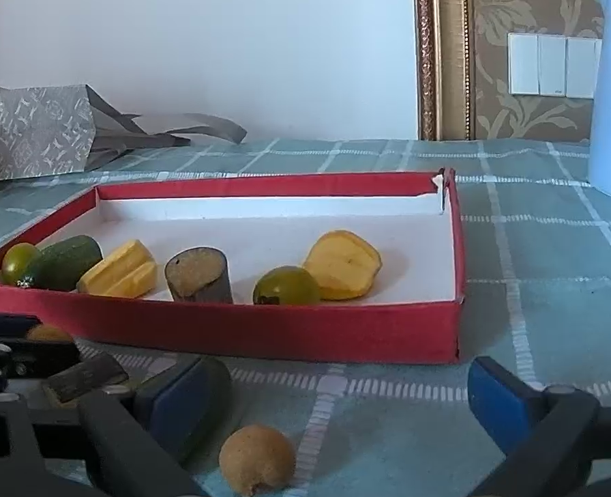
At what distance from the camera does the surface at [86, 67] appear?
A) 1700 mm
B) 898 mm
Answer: B
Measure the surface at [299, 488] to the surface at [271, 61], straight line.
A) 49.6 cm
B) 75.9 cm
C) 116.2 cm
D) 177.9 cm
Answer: B
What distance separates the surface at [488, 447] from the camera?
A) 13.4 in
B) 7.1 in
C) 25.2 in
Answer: B
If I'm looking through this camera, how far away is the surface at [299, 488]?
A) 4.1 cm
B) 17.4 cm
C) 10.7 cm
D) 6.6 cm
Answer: B
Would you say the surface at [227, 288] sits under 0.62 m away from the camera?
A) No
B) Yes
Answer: B
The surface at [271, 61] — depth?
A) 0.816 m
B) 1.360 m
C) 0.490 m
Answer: A
